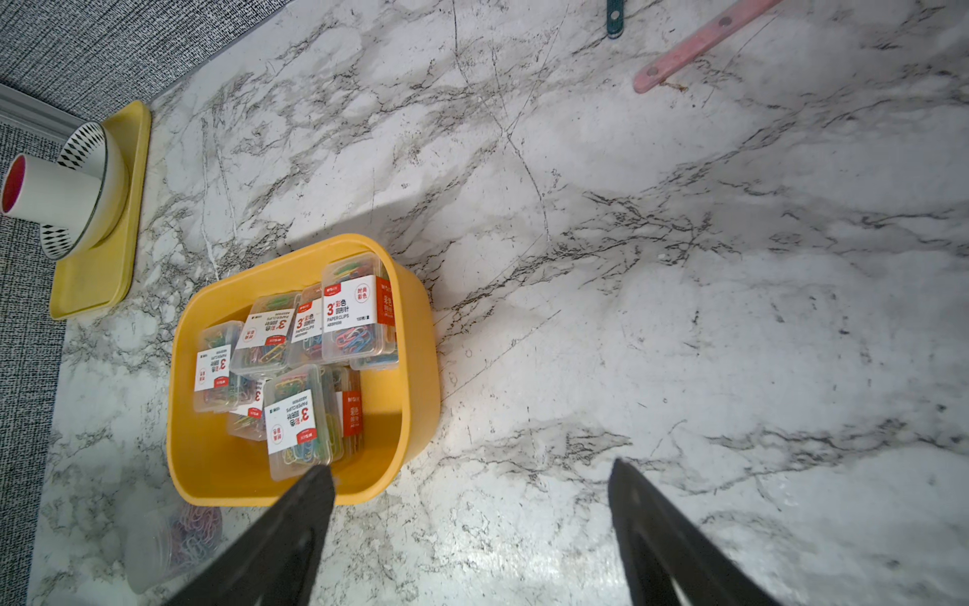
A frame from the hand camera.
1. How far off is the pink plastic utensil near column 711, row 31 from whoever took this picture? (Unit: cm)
About 22.2 cm.
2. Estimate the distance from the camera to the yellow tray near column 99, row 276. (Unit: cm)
It's 52.3 cm away.
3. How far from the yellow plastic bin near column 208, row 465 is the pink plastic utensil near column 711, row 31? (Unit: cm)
It's about 49.4 cm.
